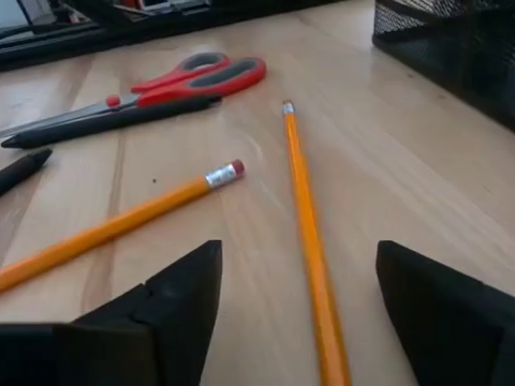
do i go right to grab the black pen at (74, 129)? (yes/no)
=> no
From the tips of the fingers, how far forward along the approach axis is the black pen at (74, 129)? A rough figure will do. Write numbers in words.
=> twelve centimetres
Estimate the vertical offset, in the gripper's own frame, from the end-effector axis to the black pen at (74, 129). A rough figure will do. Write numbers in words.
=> up two centimetres
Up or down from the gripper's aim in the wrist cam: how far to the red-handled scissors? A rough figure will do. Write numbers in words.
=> up five centimetres
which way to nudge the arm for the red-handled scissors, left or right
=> left
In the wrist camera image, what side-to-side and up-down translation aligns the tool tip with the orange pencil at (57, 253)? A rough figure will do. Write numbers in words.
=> left nine centimetres, down one centimetre
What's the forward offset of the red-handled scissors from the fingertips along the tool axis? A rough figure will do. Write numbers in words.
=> sixteen centimetres
